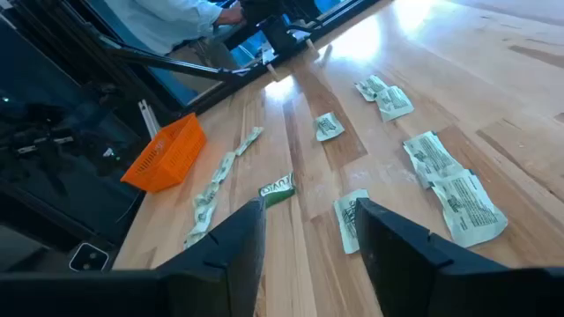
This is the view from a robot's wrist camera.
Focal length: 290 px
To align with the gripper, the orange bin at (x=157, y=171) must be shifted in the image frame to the right.
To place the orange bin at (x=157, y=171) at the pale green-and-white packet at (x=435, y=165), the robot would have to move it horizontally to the right in the image.
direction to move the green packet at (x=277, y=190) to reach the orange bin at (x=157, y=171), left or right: left
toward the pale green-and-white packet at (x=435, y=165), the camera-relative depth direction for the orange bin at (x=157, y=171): closer
